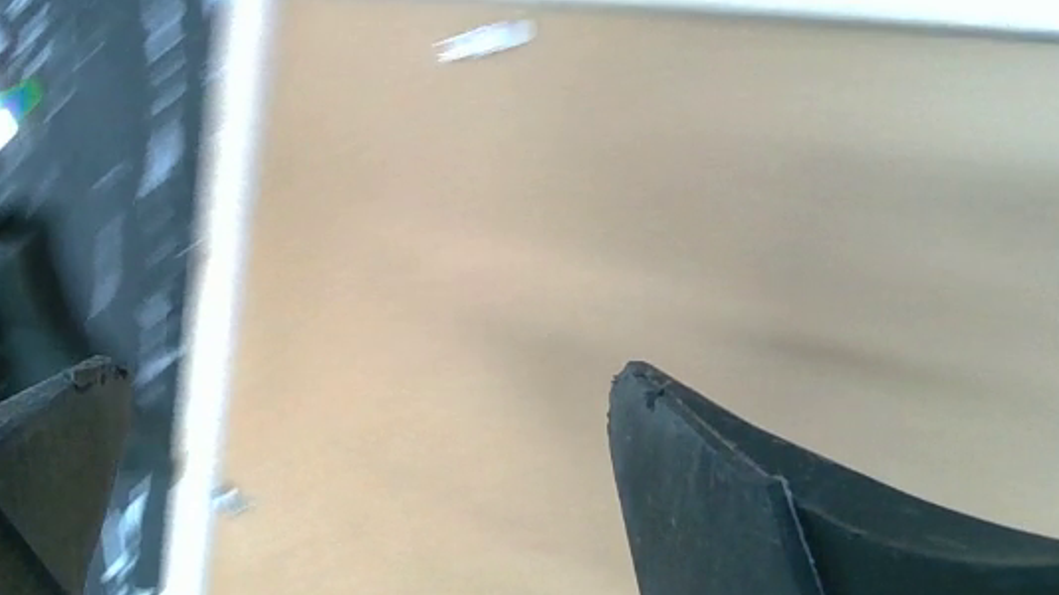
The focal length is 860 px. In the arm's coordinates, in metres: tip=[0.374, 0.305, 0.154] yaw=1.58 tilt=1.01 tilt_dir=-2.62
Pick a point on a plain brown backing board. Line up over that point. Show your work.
Plain brown backing board: pixel (897, 225)
Spot straight below the gripper: (652, 319)
Error right in the picture ≈ 0.064 m
Error up in the picture ≈ 0.027 m
Picture right, in the arm's axes = (cos(yaw), sin(yaw)) = (cos(1.58), sin(1.58)) = (-0.009, 1.000)
Picture up, in the arm's axes = (-sin(yaw), cos(yaw)) = (-1.000, -0.009)
Move = error right * picture right + error up * picture up = 0.064 * (-0.009, 1.000) + 0.027 * (-1.000, -0.009) = (-0.028, 0.064) m
New position = tip + move = (0.374, 0.305) + (-0.028, 0.064) = (0.346, 0.369) m
Distance to move = sqrt((-0.028)^2 + 0.064^2) = 0.070 m
Lined up before the move (within 0.02 m)? 0.070 >= 0.02, so no
